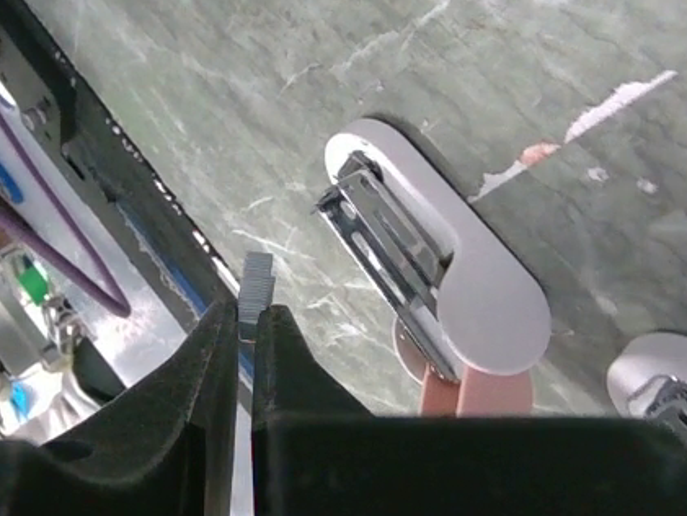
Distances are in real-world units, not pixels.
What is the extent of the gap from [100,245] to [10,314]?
633 mm

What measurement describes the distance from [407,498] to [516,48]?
0.11 metres

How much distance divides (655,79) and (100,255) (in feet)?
1.36

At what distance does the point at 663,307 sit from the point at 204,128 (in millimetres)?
156

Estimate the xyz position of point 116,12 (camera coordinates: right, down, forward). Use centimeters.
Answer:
(-7.9, -8.5, 23.6)

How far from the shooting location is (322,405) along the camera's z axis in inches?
3.44

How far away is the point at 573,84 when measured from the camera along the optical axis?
12.2 centimetres

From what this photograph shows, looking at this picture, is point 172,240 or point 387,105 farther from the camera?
point 172,240

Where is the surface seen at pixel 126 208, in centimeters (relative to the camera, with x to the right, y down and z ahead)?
(-11.1, -2.5, 35.3)

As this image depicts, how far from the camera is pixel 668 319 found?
139 millimetres

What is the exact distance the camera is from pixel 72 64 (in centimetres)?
30.0

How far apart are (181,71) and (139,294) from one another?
0.25 meters

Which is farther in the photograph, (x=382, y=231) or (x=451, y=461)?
(x=382, y=231)

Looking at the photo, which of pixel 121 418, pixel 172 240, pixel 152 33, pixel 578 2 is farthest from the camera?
pixel 172 240

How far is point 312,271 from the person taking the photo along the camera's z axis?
0.800ft

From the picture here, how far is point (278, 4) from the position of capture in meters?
0.17

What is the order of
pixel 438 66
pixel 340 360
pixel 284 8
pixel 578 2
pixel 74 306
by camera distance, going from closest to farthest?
1. pixel 578 2
2. pixel 438 66
3. pixel 284 8
4. pixel 340 360
5. pixel 74 306

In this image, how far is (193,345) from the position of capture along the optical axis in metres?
0.11

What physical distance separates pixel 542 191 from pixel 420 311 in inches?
1.56

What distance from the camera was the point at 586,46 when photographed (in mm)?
115

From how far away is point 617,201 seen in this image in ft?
0.43

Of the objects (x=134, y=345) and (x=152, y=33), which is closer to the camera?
(x=152, y=33)

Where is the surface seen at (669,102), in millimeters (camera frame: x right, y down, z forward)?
(49, -24, 111)
